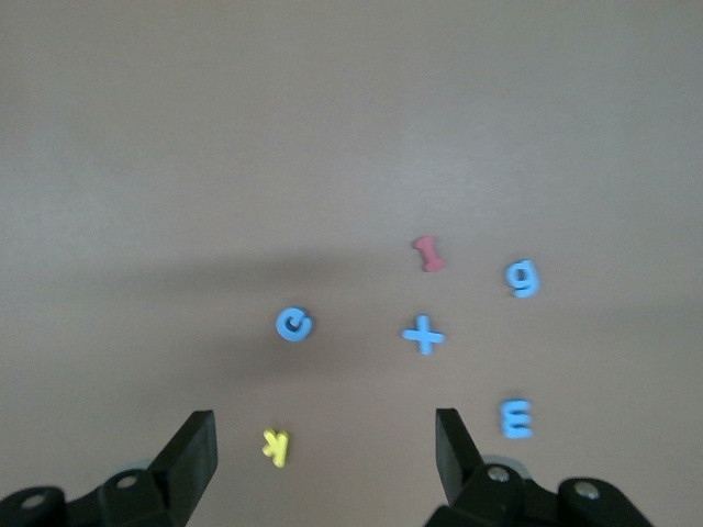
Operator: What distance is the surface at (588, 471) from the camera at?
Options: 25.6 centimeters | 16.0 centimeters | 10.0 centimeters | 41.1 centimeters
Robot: 41.1 centimeters
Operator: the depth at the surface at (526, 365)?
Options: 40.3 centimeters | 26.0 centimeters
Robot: 40.3 centimeters
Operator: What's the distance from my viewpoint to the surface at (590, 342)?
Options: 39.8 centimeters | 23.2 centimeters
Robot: 39.8 centimeters
